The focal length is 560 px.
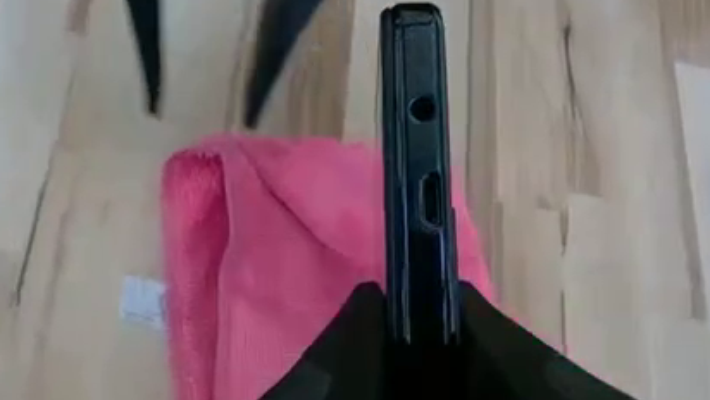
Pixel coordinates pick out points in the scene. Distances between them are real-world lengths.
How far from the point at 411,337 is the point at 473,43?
0.291 metres

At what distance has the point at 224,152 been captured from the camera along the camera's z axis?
0.856ft

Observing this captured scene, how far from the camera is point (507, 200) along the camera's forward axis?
12.13 inches

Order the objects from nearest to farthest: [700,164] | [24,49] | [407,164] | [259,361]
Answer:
1. [407,164]
2. [259,361]
3. [24,49]
4. [700,164]

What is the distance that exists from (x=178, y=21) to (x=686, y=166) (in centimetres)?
31.6

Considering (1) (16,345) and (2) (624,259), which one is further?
(2) (624,259)

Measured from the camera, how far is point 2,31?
0.276 m

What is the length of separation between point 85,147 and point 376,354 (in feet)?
0.776

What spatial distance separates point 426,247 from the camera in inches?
3.33

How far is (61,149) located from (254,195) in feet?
0.310

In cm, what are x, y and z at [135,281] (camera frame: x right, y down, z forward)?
(-9.8, 3.7, 25.0)

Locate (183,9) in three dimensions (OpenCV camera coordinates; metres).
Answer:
(-0.092, -0.102, 0.304)

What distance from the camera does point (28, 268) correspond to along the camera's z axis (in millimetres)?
241

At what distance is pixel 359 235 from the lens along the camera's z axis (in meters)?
0.259

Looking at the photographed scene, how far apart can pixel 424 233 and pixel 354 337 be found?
0.019 m

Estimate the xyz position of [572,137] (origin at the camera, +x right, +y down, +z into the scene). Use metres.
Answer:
(0.131, -0.038, 0.334)

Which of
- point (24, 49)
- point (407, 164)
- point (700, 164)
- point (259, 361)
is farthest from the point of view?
point (700, 164)

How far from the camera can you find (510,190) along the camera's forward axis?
1.019 ft

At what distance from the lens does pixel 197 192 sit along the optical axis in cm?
25.7

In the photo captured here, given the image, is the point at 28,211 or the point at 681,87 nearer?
the point at 28,211

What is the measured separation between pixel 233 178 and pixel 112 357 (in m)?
0.092

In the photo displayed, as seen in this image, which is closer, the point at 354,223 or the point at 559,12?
the point at 354,223

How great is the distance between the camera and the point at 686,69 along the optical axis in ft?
1.236
